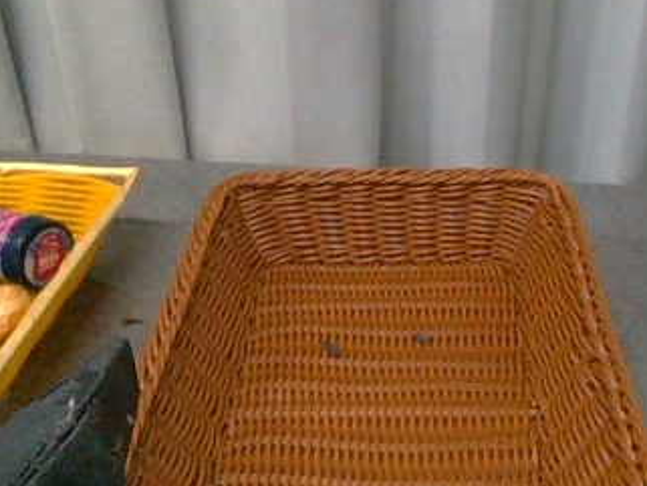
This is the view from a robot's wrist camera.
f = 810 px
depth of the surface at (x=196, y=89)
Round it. 0.70m
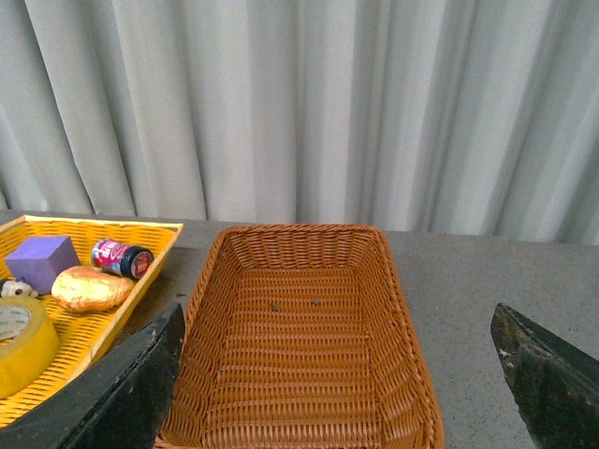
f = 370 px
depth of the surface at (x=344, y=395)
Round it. 0.37m
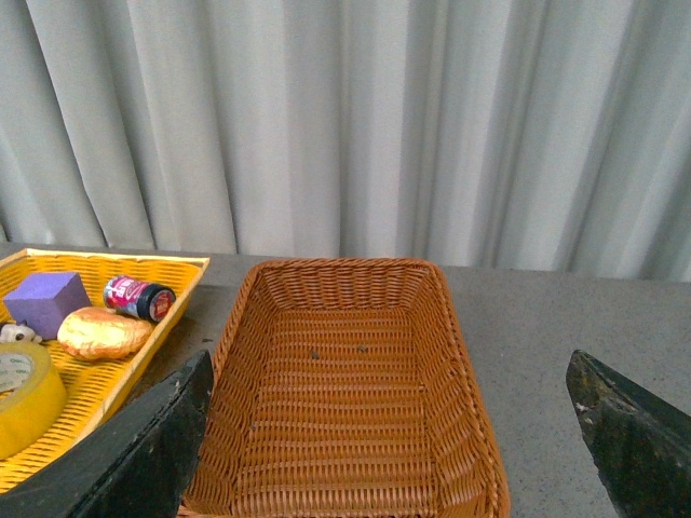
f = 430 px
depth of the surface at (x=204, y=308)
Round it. 0.59m
